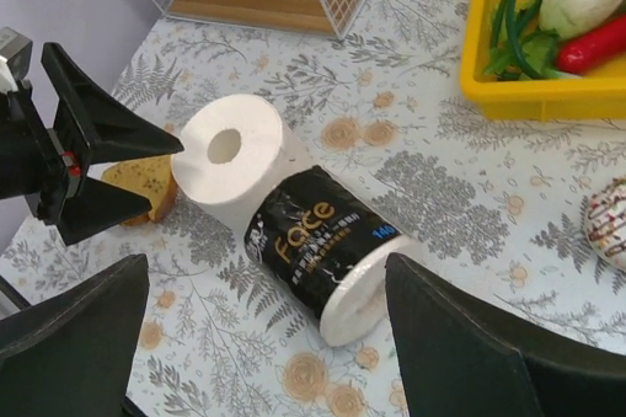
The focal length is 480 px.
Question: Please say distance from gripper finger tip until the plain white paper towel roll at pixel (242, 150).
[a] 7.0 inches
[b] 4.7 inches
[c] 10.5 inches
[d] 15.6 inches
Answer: [c] 10.5 inches

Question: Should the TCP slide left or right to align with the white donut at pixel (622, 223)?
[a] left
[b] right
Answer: [b] right

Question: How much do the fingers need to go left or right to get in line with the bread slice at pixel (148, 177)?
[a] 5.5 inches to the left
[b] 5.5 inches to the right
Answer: [a] 5.5 inches to the left

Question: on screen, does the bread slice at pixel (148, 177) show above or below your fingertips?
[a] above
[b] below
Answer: [a] above

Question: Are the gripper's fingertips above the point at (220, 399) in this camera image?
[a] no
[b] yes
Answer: [b] yes

